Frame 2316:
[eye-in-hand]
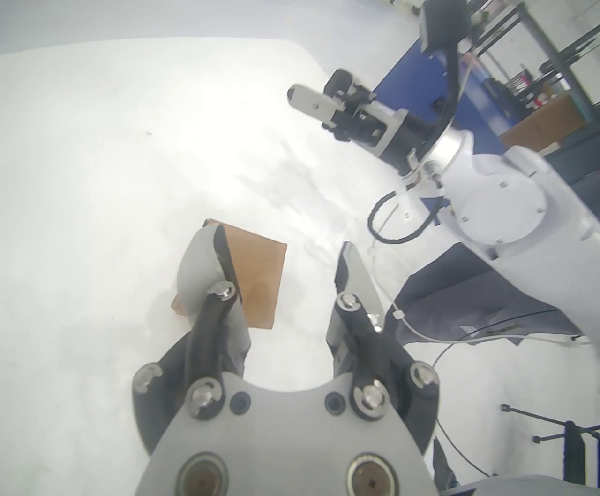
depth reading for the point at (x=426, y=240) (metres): 0.513
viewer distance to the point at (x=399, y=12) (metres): 4.178
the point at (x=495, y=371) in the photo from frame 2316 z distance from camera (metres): 1.542
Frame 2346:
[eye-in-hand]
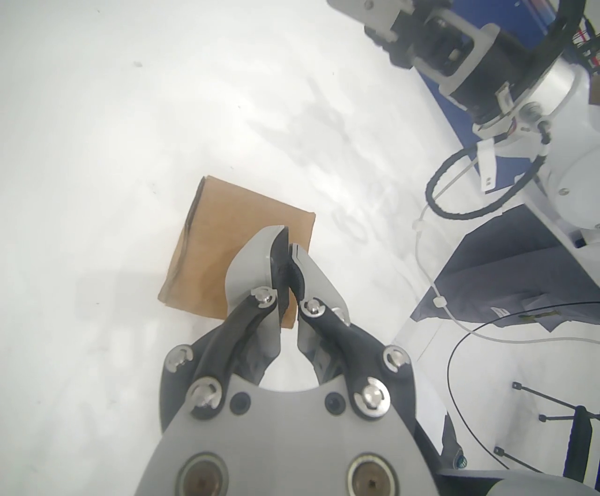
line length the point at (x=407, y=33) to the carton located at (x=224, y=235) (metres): 0.178
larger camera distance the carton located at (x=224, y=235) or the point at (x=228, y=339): carton located at (x=224, y=235)
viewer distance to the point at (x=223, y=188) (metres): 0.138
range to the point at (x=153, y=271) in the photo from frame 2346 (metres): 0.189
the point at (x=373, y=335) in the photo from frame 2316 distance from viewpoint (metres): 0.078
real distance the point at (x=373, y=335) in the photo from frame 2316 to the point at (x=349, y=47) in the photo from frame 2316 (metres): 3.268
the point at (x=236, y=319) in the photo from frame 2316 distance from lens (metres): 0.092
